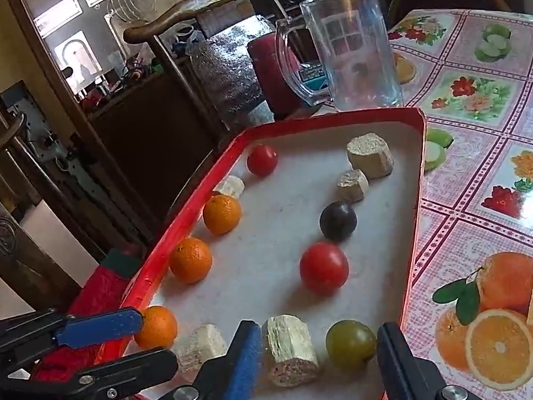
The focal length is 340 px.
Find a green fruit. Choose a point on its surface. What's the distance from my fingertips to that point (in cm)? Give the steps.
Where the fingertips would meet: pixel (318, 336), depth ≈ 12.9 cm
Green fruit: pixel (351, 344), depth ≈ 16.6 cm
Forward = object depth − fingertip depth = 16.6 − 12.9 = 3.7 cm
Right of the fingertips ≈ 1.7 cm
Down from the fingertips ≈ 1.5 cm
Straight-line distance = √(forward² + right² + down²) = √(3.7² + 1.7² + 1.5²) = 4.3 cm
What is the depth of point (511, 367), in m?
0.15
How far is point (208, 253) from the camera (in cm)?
26.1
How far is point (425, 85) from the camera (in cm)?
37.8
